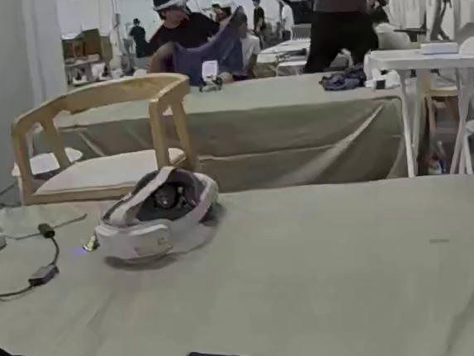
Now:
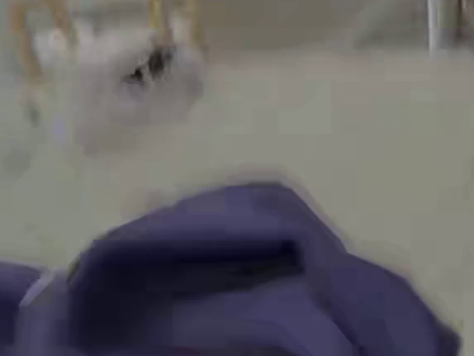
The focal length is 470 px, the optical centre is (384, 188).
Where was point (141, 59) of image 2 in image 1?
[156, 181]
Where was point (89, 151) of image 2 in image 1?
[118, 273]
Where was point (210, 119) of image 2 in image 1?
[233, 243]
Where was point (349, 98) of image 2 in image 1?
[357, 220]
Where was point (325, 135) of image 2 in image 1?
[346, 255]
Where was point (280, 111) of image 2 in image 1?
[297, 235]
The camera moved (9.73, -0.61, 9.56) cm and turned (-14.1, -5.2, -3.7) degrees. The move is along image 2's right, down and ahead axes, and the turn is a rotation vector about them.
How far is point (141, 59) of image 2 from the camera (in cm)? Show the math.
Same point in image 1: (156, 181)
Lens distortion: too large to triangulate
Estimated depth ≈ 77.1 cm
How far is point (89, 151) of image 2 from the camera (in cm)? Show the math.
Same point in image 1: (118, 273)
Lens distortion: too large to triangulate
Estimated depth ≈ 70.5 cm
